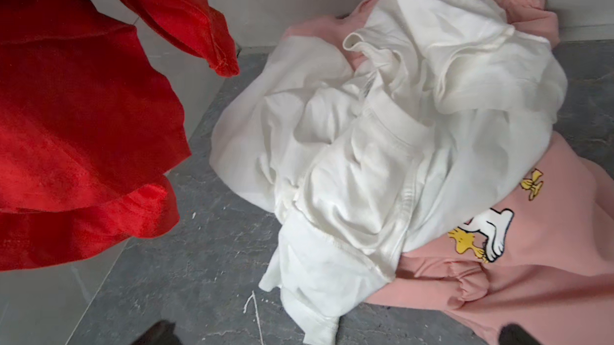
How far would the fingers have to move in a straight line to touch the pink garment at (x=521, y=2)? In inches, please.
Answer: 15.1in
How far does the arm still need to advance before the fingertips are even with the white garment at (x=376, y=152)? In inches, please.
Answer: 6.7in
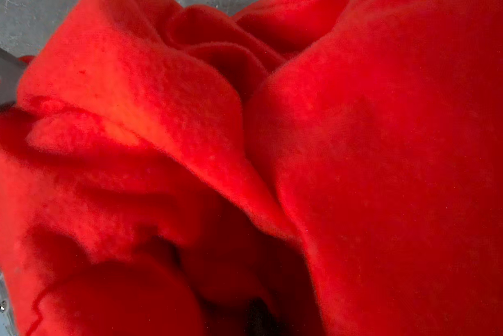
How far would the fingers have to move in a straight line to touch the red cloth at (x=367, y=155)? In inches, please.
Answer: 2.7in
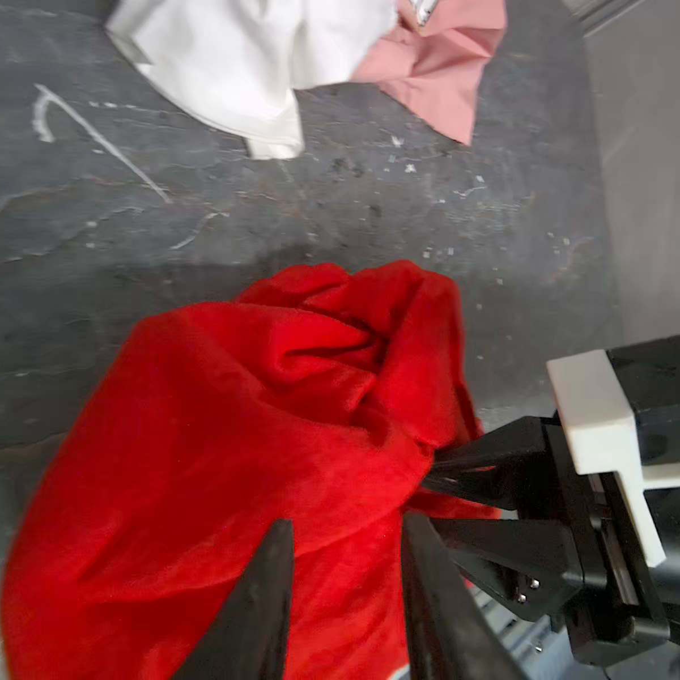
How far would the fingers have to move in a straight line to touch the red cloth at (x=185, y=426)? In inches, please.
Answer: 3.1in
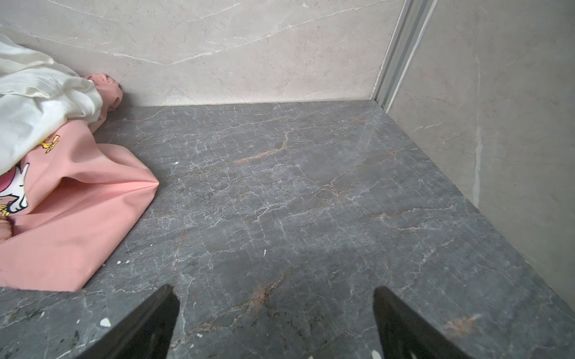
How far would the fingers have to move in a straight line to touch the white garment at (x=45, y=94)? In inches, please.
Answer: 12.3in
